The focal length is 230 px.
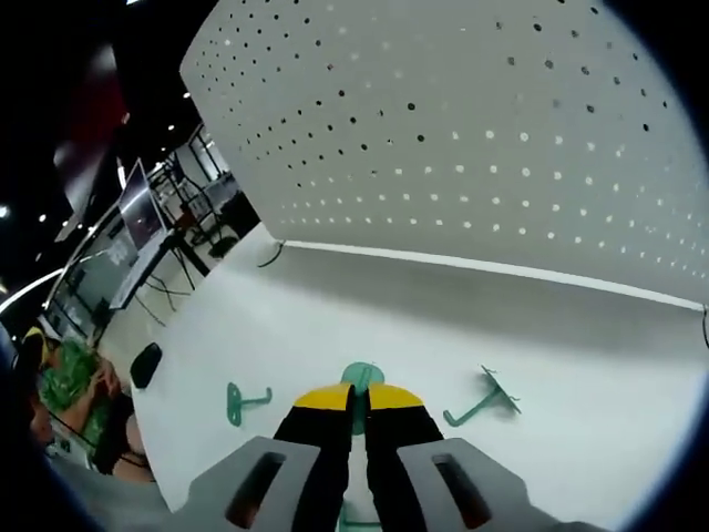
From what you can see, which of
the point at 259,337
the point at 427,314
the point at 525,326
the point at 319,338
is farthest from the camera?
the point at 259,337

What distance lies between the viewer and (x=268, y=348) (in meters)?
0.229

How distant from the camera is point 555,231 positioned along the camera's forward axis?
133mm

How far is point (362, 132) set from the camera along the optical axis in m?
0.167

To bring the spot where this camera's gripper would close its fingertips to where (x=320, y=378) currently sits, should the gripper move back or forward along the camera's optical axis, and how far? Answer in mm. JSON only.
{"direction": "forward", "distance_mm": 57}

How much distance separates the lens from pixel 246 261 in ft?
1.320

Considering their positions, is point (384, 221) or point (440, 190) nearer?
point (440, 190)

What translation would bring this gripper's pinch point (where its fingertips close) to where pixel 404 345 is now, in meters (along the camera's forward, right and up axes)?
(0.053, 0.027, -0.002)

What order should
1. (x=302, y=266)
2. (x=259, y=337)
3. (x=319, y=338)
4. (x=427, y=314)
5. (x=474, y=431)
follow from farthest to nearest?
(x=302, y=266)
(x=259, y=337)
(x=319, y=338)
(x=427, y=314)
(x=474, y=431)

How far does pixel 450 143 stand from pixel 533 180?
6.6cm

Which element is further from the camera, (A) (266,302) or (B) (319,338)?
(A) (266,302)

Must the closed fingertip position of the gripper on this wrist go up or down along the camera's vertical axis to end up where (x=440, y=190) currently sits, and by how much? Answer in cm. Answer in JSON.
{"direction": "up", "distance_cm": 12.3}

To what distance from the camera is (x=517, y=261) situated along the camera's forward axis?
175 mm

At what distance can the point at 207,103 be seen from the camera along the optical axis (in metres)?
0.206

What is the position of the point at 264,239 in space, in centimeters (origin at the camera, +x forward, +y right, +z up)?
(43.9, -18.6, 6.8)

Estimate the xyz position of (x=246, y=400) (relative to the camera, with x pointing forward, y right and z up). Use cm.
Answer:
(17.9, -10.4, -11.9)

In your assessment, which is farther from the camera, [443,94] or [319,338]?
[319,338]

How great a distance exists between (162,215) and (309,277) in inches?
20.91

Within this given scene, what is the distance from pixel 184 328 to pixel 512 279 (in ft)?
1.573

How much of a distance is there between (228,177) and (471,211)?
288.4cm

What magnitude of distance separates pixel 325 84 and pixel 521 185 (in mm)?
170

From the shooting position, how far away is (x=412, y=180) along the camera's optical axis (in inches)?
7.06

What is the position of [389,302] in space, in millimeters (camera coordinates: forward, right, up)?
(220, 30, -27)

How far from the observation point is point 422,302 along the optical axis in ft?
0.673

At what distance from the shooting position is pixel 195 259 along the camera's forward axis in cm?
67.6

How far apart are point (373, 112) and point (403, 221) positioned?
10.6 centimetres

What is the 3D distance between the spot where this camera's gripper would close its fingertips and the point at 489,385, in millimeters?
83
